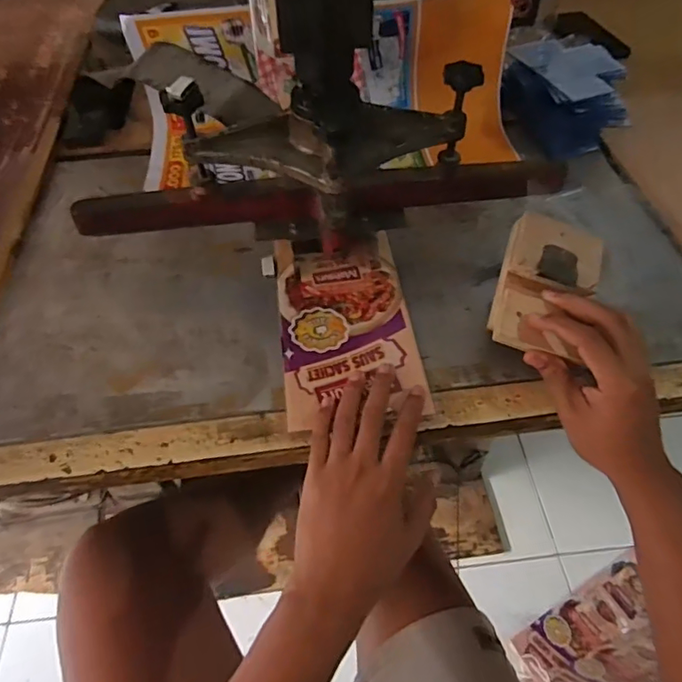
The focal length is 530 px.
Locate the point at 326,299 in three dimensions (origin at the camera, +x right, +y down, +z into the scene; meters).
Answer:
(-0.015, -0.045, 0.539)

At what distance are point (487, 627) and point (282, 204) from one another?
0.490 m

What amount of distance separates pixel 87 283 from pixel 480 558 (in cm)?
107.9

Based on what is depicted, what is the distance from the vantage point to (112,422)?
0.459 m

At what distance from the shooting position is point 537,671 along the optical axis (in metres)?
1.115

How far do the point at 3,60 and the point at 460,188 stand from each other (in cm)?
77.7

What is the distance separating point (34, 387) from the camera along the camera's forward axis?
48.0 cm

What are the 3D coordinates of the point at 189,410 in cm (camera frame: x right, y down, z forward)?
(-12.8, 5.6, 46.0)

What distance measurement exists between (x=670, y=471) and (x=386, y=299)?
0.284m

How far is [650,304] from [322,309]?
1.093 ft

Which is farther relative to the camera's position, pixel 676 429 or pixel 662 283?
pixel 676 429

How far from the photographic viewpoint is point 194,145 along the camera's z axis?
1.515ft

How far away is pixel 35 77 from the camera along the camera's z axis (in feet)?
2.616

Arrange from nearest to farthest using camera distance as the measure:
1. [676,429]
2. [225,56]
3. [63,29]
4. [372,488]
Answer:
1. [372,488]
2. [225,56]
3. [63,29]
4. [676,429]

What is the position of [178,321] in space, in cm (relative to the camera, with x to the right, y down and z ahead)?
(-15.9, -2.2, 52.6)

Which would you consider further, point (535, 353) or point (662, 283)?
point (662, 283)

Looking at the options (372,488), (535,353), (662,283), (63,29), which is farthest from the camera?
(63,29)

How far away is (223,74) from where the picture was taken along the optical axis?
527 millimetres

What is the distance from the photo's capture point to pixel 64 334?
51.3cm

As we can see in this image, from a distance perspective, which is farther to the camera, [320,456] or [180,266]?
[180,266]

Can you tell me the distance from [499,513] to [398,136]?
109.6 centimetres

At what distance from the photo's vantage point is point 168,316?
529mm

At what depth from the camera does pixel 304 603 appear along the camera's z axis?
1.248 ft
